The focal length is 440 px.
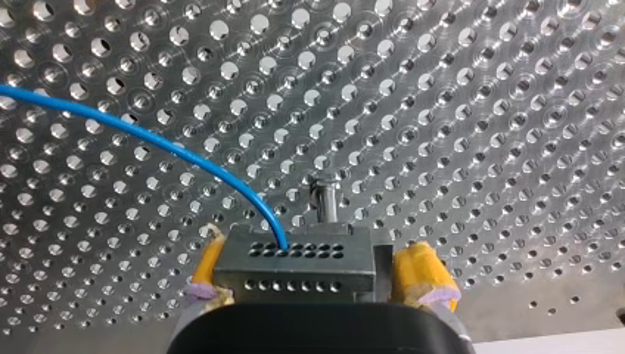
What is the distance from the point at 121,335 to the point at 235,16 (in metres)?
0.253

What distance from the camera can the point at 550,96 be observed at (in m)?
0.238

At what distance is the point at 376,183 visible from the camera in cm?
26.6

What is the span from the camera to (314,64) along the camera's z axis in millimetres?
227

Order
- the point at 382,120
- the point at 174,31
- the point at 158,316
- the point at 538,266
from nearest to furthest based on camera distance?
the point at 174,31
the point at 382,120
the point at 538,266
the point at 158,316

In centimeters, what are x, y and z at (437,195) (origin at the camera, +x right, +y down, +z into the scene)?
(7.5, 0.4, 27.1)

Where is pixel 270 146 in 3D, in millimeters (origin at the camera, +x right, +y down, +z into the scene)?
(-25, -24, 252)

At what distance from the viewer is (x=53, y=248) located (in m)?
0.290

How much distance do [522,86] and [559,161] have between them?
5.7cm

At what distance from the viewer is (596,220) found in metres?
0.283

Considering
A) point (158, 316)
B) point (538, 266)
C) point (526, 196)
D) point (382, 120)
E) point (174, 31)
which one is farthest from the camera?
point (158, 316)

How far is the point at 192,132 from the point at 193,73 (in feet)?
0.110

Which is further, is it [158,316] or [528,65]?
[158,316]

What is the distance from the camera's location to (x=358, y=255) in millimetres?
127

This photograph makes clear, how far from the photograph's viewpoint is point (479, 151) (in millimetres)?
255

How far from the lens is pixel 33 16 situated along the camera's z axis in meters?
0.212

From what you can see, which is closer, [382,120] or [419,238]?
[382,120]

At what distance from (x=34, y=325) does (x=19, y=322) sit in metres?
0.010

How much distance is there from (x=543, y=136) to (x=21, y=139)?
11.47 inches

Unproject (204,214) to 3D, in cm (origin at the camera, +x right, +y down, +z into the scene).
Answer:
(-6.9, 1.6, 27.7)

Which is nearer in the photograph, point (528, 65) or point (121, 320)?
point (528, 65)

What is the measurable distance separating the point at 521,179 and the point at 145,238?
23.6cm

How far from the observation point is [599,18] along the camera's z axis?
0.708 feet
